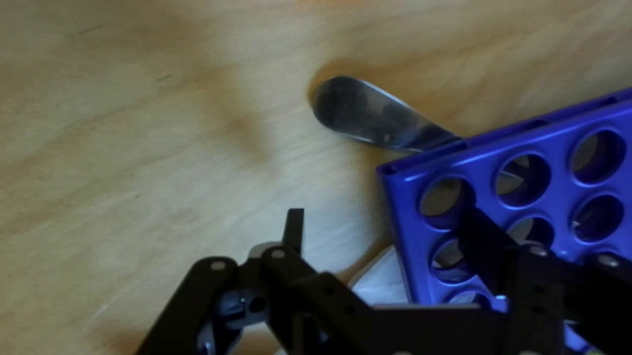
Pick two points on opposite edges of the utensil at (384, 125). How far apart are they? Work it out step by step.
Physical size: about 2.3 cm
Edges: (375, 144), (398, 98)
Apparent size = sqrt((398 - 375)^2 + (144 - 98)^2) = 51 px
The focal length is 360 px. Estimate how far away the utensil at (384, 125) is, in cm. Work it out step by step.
Depth = focal length * physical size / apparent size = 360 * 2.3 / 51 = 16.2 cm
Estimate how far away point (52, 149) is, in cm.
14.7
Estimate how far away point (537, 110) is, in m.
0.179
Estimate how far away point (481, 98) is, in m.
0.170
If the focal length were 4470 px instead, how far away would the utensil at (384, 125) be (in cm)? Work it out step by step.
Depth = focal length * physical size / apparent size = 4470 * 2.3 / 51 = 201.6 cm
